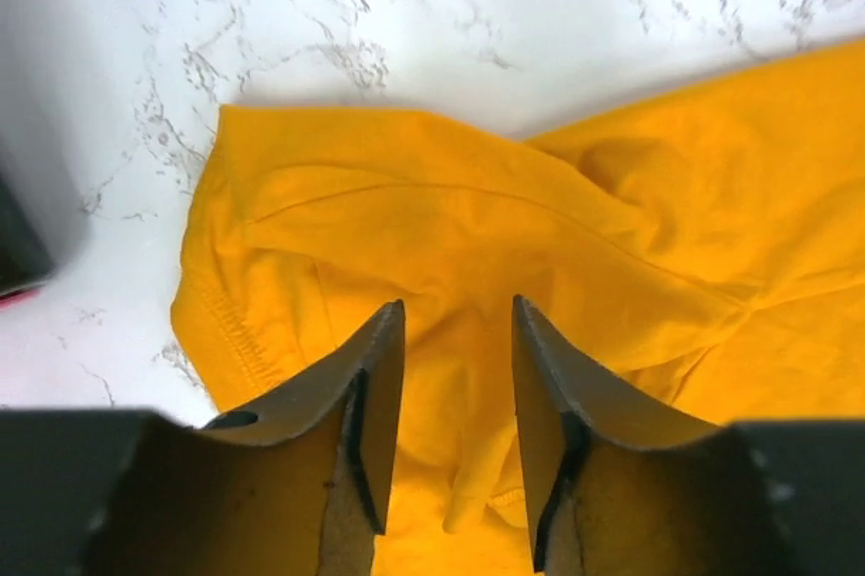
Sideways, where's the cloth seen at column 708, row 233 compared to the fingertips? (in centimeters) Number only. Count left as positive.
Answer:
-10.1
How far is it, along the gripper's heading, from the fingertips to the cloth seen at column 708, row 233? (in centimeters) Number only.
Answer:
6.5
